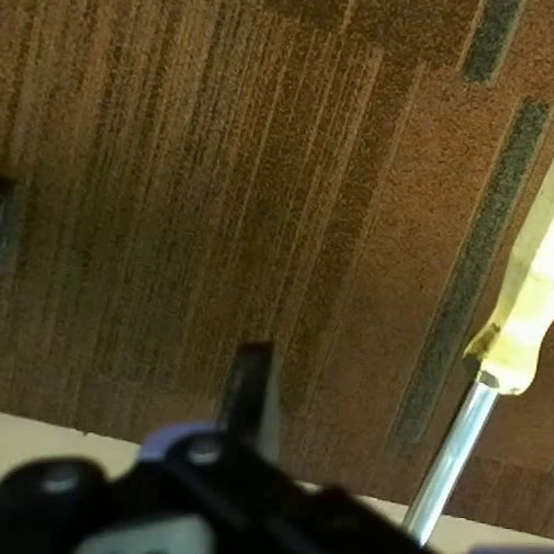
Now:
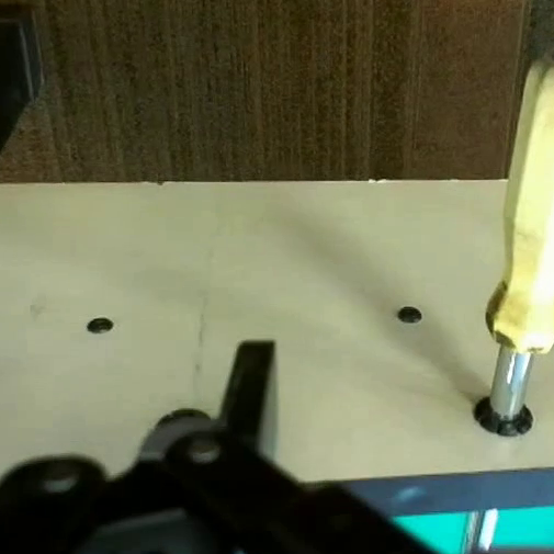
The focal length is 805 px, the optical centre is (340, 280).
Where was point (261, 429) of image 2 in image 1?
on the gripper
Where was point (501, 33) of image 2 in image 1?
[416, 314]
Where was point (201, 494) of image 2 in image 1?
on the gripper
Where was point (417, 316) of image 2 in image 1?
out of view
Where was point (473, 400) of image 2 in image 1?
out of view
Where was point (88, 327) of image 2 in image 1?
out of view
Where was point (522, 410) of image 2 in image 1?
out of view
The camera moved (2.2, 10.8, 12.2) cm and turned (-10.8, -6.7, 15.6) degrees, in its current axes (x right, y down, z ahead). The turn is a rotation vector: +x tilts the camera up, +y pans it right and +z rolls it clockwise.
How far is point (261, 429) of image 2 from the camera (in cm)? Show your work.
Match in image 1: it moves with the camera, so can't triangulate
Depth ≈ 12.8 cm
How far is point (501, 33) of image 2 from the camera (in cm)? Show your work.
Match in image 1: (416, 314)
Lens distortion: small
With the camera's turn undone = (416, 314) rotated by (10.8, 6.7, -15.6) degrees = (499, 127)
Parallax in y = 127 − 33 = 94 px
Pixels from centre = 127 − 280 = -153 px
Depth = (focal length × move down − pixels from centre × move ahead) ÷ parallax = (805 × 10.8 − (-153) × 12.2) ÷ 94 = (8694 − (-1866.6)) ÷ 94 = 10560.6 ÷ 94 = 112.3 cm
